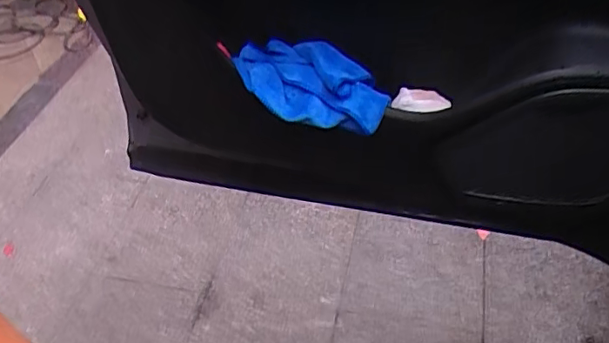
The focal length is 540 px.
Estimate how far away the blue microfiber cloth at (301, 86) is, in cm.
75.5
